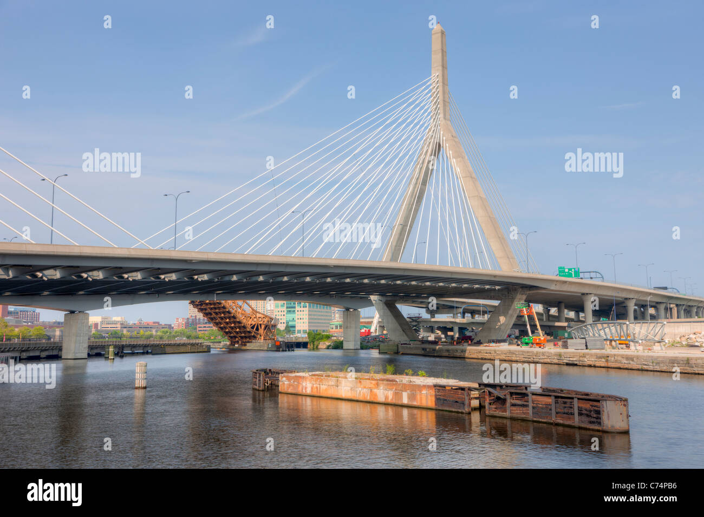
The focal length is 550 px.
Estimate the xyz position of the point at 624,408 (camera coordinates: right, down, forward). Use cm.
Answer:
(1194, 660, 2398)

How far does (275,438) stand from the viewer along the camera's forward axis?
23.1 metres

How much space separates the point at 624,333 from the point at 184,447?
212 feet

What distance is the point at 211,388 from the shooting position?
43.1m

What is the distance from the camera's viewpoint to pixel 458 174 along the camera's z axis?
74875 millimetres

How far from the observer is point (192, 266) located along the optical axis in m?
51.7

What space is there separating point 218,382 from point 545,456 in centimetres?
3404

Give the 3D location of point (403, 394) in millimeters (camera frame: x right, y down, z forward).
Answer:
(2985, 7928, 31891)

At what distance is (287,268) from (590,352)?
34.0m

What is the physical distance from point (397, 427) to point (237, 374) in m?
34.3

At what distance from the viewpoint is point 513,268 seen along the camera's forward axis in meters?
76.0

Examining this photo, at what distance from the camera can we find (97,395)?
37438mm

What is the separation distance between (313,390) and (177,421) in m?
11.1

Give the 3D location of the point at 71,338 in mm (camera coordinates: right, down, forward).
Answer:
(-38184, 10920, 74500)

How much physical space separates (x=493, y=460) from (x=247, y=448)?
941 centimetres

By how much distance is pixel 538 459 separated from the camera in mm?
19594

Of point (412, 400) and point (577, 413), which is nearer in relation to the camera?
point (577, 413)

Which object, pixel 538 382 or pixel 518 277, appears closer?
pixel 538 382

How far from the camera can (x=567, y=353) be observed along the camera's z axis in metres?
62.3
